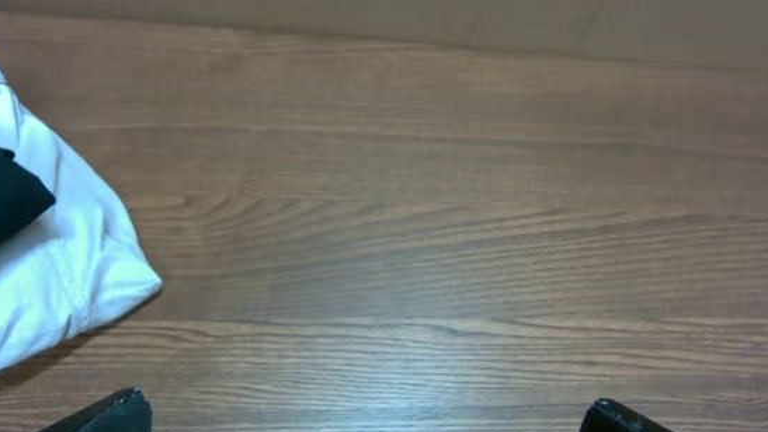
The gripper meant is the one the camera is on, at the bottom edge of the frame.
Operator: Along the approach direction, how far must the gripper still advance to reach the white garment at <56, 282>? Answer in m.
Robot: 0.197 m
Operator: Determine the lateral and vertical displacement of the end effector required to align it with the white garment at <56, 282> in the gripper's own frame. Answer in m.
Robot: 0.213 m left; 0.081 m down
